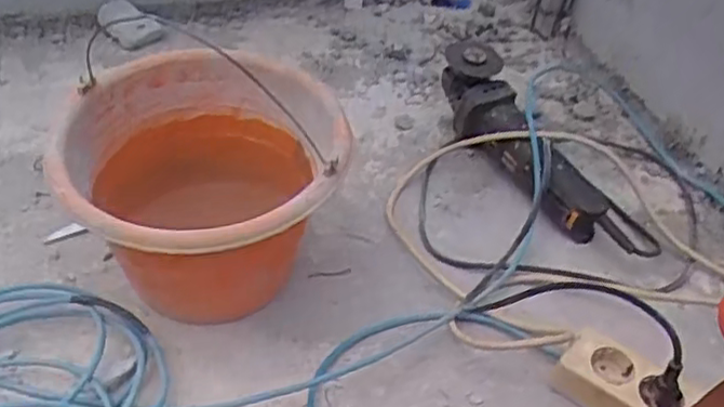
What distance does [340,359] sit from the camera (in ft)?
2.18

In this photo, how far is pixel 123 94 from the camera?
0.69 m

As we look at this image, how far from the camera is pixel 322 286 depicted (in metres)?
0.74

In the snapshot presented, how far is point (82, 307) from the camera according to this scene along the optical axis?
2.160ft

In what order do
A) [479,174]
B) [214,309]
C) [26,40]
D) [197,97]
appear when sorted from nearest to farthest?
1. [214,309]
2. [197,97]
3. [479,174]
4. [26,40]

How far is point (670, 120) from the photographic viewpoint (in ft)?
3.09

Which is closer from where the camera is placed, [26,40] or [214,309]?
[214,309]

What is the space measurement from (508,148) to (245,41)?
415mm

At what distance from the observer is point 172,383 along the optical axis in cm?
65.2

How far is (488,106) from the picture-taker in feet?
2.81

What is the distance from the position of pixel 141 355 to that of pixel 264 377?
11.0cm

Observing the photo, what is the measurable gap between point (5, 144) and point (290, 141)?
0.36 m

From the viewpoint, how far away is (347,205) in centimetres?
83.0

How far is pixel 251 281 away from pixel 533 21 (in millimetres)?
667

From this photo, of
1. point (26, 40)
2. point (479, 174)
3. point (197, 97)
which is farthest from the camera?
point (26, 40)

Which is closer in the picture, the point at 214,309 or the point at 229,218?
the point at 214,309

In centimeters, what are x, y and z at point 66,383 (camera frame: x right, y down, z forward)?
(-24.8, 15.1, 62.5)

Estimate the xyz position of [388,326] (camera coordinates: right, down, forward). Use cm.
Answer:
(2.5, 11.5, 70.2)

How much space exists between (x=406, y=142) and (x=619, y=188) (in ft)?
0.84

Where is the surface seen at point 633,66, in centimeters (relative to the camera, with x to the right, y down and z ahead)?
(36.5, -18.3, 100.2)

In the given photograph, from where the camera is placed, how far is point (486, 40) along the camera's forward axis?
3.537ft

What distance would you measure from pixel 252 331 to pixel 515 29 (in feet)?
2.11

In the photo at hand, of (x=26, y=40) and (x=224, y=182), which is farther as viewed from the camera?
(x=26, y=40)
